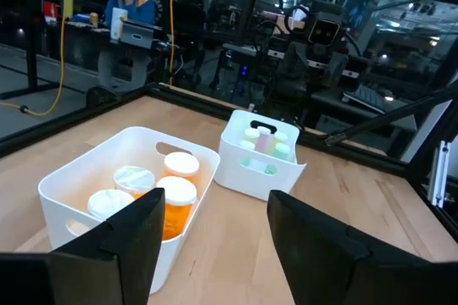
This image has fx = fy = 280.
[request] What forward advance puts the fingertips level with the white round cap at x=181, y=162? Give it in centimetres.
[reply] Around 24.0cm to go.
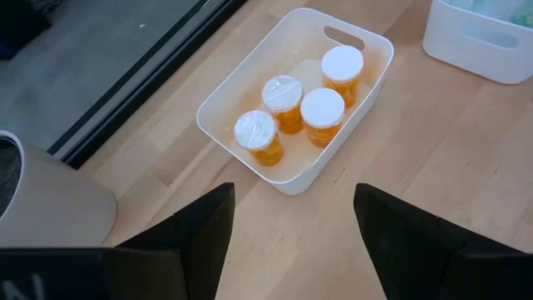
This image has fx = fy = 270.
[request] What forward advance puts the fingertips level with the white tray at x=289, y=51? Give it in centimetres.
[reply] Around 29.6cm to go.
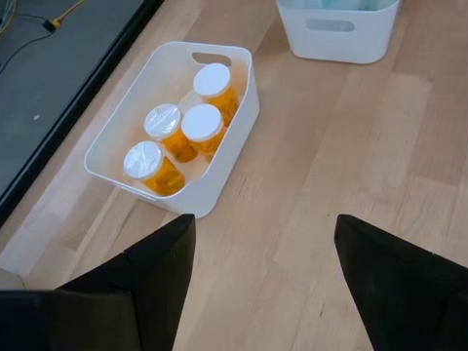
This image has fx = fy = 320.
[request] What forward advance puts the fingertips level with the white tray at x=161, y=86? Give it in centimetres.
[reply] Around 35.0cm to go.
